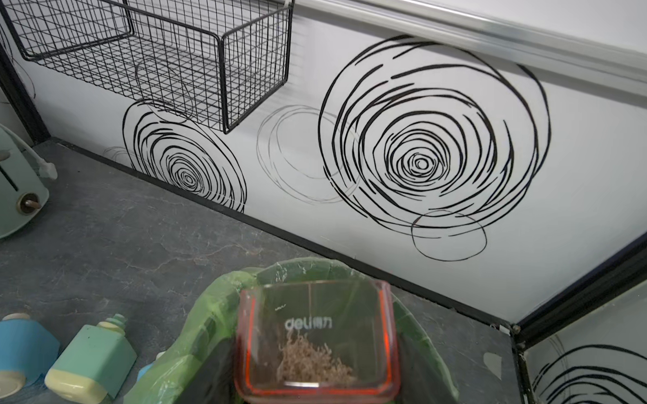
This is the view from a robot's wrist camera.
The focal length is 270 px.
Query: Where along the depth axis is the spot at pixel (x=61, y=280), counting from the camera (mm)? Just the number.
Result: 441
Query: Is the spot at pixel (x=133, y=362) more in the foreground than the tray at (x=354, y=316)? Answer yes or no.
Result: No.
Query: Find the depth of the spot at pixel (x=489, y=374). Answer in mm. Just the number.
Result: 472
